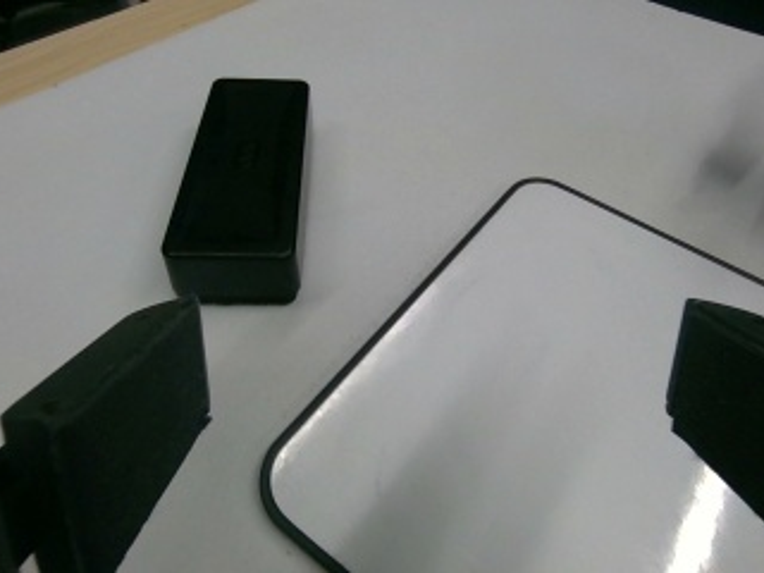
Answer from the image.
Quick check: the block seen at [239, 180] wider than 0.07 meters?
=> nope
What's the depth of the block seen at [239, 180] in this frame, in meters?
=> 0.214 meters
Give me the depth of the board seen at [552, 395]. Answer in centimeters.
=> 19.0 centimeters
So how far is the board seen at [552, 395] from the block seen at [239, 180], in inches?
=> 5.9 inches
